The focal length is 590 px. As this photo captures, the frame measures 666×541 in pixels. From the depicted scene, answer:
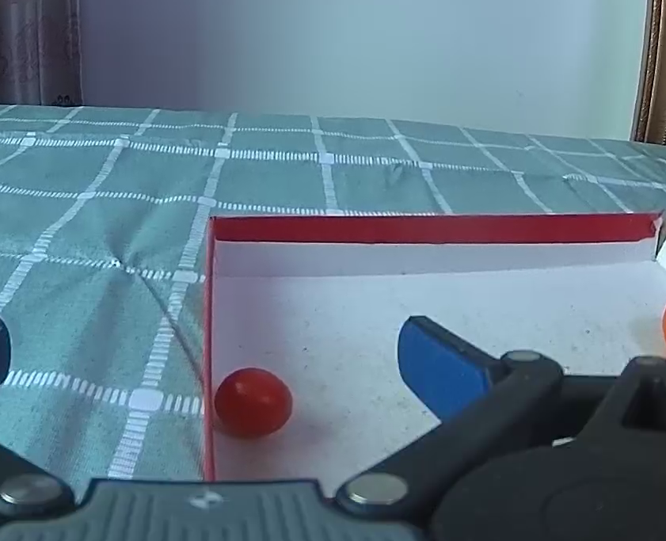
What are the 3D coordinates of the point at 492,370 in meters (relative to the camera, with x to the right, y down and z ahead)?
(0.030, 0.019, 0.106)

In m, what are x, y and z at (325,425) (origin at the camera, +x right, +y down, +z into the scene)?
(-0.001, 0.061, 0.227)

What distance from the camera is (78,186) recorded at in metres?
0.407

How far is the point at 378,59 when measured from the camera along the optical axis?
3.724 feet

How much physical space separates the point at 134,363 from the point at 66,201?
7.55 inches

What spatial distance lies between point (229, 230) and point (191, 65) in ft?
3.290

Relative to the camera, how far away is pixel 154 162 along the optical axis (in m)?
0.471

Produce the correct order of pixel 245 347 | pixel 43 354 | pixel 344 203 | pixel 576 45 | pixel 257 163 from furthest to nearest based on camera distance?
pixel 576 45 → pixel 257 163 → pixel 344 203 → pixel 245 347 → pixel 43 354

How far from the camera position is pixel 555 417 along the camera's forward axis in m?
0.100

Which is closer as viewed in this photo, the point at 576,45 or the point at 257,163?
the point at 257,163

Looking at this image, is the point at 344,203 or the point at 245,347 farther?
the point at 344,203

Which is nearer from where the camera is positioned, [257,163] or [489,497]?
[489,497]

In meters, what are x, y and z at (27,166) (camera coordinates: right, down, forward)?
(-0.247, -0.081, 0.429)

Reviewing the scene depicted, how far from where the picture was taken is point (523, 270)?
358 mm

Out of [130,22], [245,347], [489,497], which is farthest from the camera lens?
[130,22]

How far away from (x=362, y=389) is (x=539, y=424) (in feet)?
0.520

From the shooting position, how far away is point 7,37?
1.012 metres

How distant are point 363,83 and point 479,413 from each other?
3.762 ft

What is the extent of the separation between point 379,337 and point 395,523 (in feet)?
0.731

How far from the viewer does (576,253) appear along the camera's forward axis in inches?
14.41

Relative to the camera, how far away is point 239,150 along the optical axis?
0.516 meters

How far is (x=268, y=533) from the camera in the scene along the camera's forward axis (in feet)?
0.194

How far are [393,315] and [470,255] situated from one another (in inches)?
2.99
